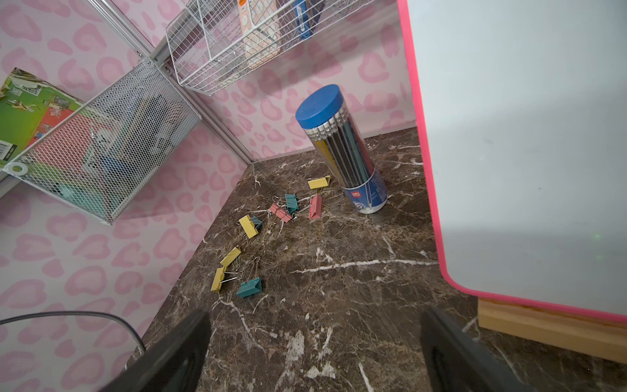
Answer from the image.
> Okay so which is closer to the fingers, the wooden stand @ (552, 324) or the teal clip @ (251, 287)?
wooden stand
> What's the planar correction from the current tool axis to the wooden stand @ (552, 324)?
0.185 m right, 0.070 m down
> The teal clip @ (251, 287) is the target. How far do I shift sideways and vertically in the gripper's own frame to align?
0.119 m left, 0.252 m down
